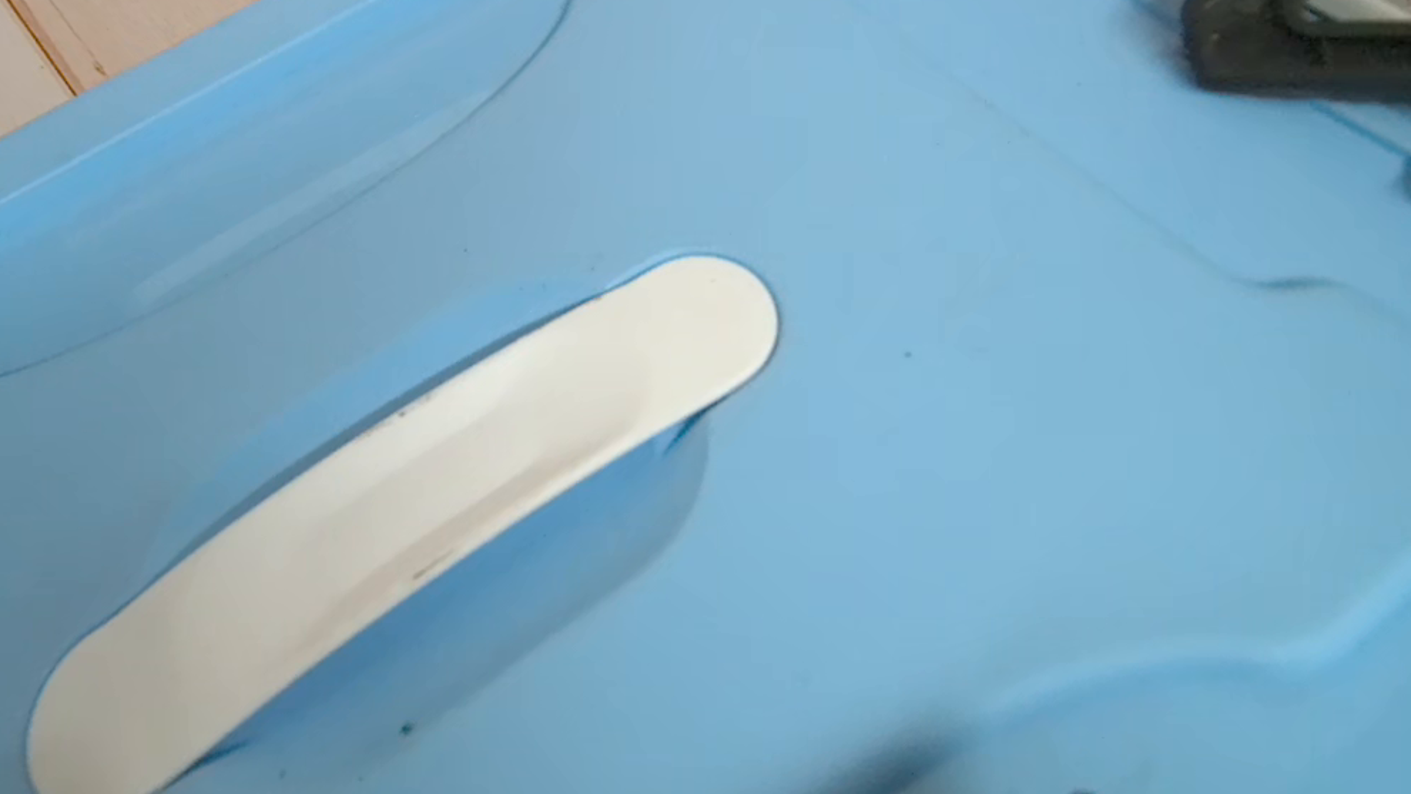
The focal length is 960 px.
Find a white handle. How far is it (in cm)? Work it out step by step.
Location: (620, 367)
Endpoints: (30, 769), (749, 271)
Size in the image = √((749 - 30)² + (769 - 271)²) = 875 px
Physical size ≈ 11.5 cm
Distance from the camera = focal length × physical size / size in the image = 960 × 11.5 / 875 = 12.6 cm
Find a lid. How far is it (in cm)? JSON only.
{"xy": [1343, 485], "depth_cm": 11.5}
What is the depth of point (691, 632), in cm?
11.8
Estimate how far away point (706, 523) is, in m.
0.12
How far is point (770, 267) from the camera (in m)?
0.15
